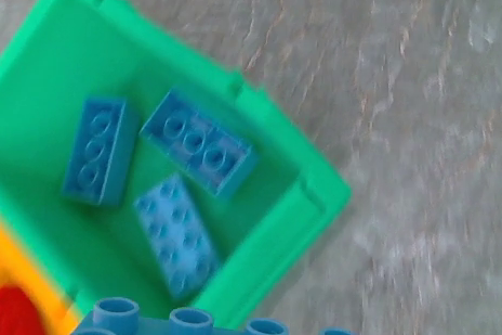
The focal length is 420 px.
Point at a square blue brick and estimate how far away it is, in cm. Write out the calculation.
Pixel: (214, 157)
Endpoints: (155, 112), (244, 179)
Span in the image = √((244 − 155)² + (179 − 112)²) = 111 px
Real span ≈ 6.6 cm
Depth = focal length × real span ÷ span in the image = 420 × 6.6 ÷ 111 = 25.0 cm
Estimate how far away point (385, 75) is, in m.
0.23
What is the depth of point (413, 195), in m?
0.22
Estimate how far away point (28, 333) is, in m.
0.27
